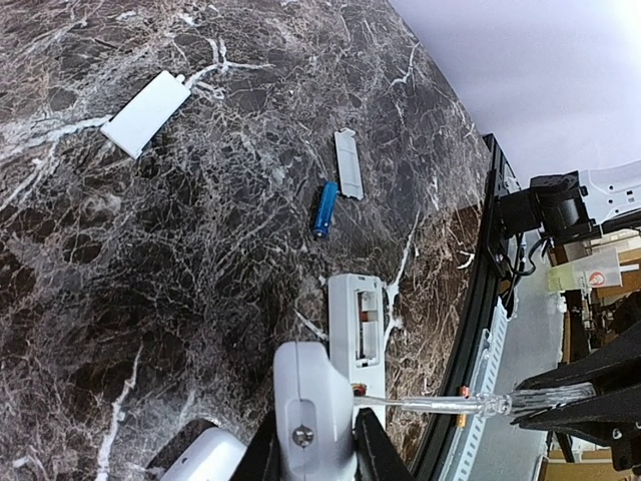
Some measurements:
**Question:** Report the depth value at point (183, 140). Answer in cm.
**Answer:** Measured from the camera, point (183, 140) is 18.6 centimeters away.

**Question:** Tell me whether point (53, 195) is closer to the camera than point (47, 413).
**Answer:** nope

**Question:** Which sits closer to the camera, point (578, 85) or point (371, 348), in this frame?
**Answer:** Of point (578, 85) and point (371, 348), the one in front from the camera's view is point (371, 348).

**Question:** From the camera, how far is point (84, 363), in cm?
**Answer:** The camera sees point (84, 363) at a depth of 12.7 centimeters.

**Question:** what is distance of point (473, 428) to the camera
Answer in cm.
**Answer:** By my estimate, point (473, 428) is 32.1 centimeters from the camera.

